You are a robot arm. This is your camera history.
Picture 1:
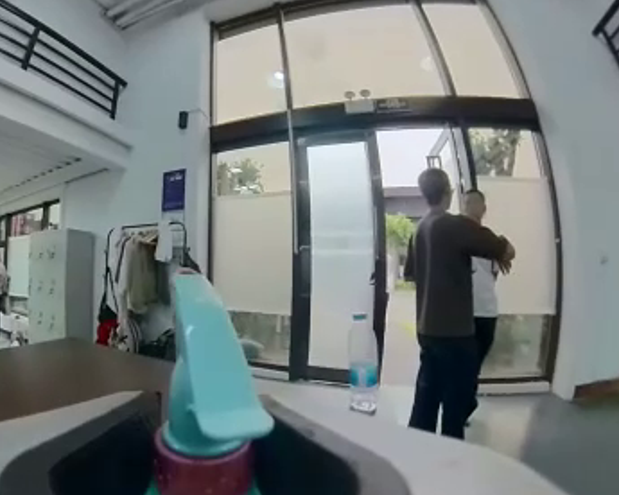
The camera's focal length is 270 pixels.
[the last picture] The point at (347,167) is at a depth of 2.7 m.
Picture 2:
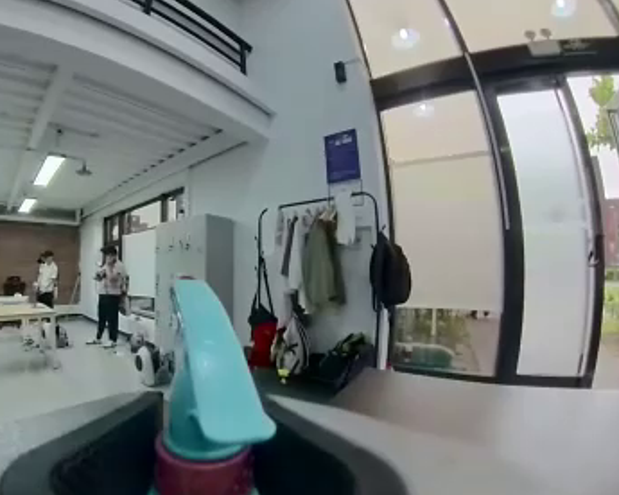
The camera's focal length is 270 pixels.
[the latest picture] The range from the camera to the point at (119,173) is 3.4 m.
